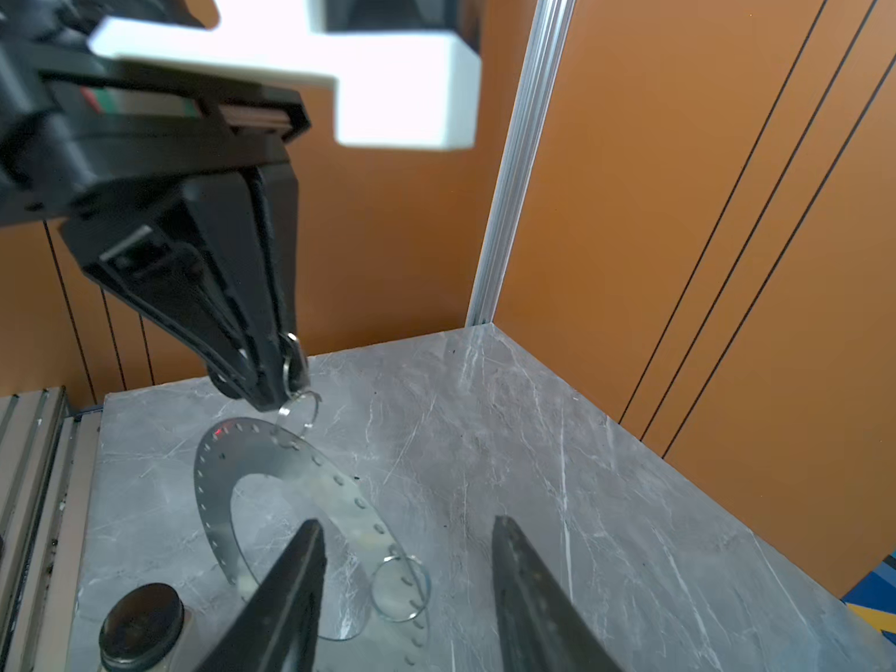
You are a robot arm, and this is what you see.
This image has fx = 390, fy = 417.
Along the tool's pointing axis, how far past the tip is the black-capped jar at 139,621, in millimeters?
about 73 millimeters
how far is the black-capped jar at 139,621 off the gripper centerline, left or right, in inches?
6.3 inches to the left
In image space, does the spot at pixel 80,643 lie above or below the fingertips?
below
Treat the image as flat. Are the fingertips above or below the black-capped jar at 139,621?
above
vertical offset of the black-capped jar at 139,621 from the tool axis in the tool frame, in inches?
6.9 inches down
